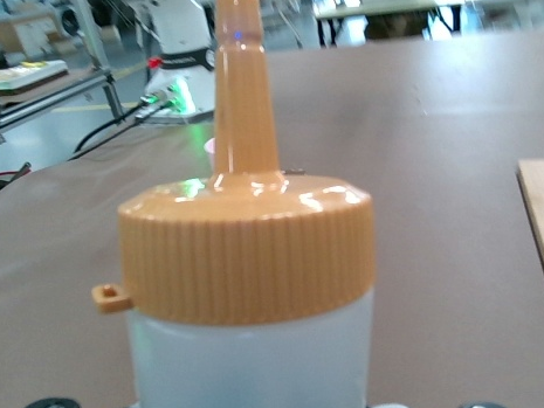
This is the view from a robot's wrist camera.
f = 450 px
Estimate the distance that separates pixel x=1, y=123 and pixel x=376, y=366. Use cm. approximately 158.3 centimeters
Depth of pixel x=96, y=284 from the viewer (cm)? approximately 55.6 centimeters
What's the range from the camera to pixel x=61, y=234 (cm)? approximately 68.5 centimeters
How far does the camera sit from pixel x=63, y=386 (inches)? approximately 16.6 inches
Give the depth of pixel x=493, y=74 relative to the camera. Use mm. approximately 1052 millimeters
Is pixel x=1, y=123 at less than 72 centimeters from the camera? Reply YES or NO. NO
